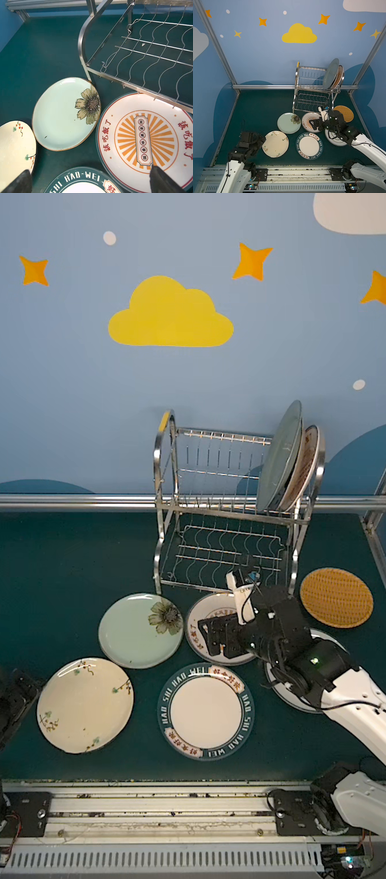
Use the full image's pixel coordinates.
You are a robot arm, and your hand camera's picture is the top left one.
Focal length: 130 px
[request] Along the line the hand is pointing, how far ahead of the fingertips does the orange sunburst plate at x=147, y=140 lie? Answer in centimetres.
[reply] 14.3 centimetres
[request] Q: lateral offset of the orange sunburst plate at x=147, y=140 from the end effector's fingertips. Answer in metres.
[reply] Right: 0.131 metres
